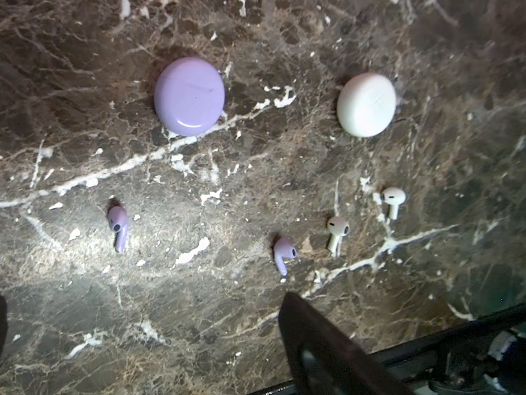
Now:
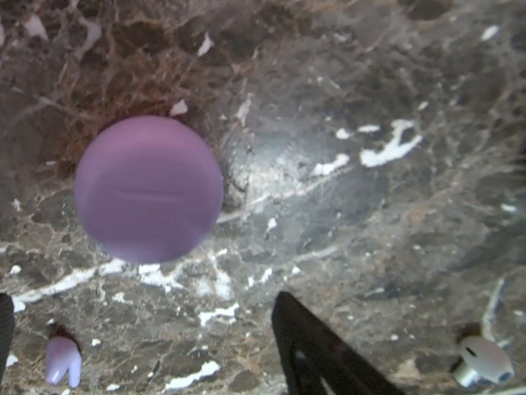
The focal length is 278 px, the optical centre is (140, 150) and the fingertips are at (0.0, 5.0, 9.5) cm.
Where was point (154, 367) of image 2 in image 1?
[170, 242]
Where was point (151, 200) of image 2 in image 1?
[196, 92]
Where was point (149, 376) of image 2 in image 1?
[166, 251]
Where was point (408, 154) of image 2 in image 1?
[292, 103]
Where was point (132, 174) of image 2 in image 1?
[189, 78]
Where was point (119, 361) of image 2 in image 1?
[149, 236]
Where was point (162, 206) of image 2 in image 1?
[200, 96]
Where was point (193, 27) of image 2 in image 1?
[209, 27]
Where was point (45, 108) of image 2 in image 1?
[140, 51]
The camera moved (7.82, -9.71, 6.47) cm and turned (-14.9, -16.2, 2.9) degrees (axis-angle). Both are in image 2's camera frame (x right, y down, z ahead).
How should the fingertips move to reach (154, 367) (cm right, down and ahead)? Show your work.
Match in image 1: (170, 242)
Lens distortion: small
With the camera's turn undone = (170, 242) rotated by (14.9, 16.2, -2.9) degrees = (254, 166)
Parallax in y = 166 - 367 = -201 px
Pixels from centre = 166 - 150 = 16 px
Depth = (focal length × move down - pixels from centre × move ahead) / parallax = (278 × (-9.71) - 16 × 6.47) / (-201) = (-2699.38 - 103.52) / (-201) = -2802.9 / (-201) = 13.9 cm
Right of the camera ≈ 0.7 cm
Down from the camera ≈ 10.2 cm
Offset = (right, down, depth) - fingertips = (0.7, 10.2, 13.9) - (0.0, 5.0, 9.5) = (0.7, 5.2, 4.4) cm
Between the fingers? no
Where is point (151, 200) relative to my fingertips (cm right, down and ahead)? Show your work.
Match in image 1: (196, 92)
Lens distortion: small
With the camera's turn undone = (196, 92) rotated by (14.9, 16.2, -2.9) degrees = (291, -8)
Parallax in y = -8 - 200 = -208 px
Pixels from centre = -8 - 150 = -158 px
Depth = (focal length × move down - pixels from centre × move ahead) / parallax = (278 × (-9.71) - (-158) × 6.47) / (-208) = (-2699.38 - (-1022.26)) / (-208) = -1677.12 / (-208) = 8.1 cm
Right of the camera = (x - centre x) × depth / focal length = (151 - 140) × 8.1 / 278 = 0.3 cm
Down from the camera = (y - centre y) × depth / focal length = (200 - 150) × 8.1 / 278 = 1.5 cm
Offset = (right, down, depth) - fingertips = (0.3, 1.5, 8.1) - (0.0, 5.0, 9.5) = (0.3, -3.5, -1.4) cm
Between the fingers? no
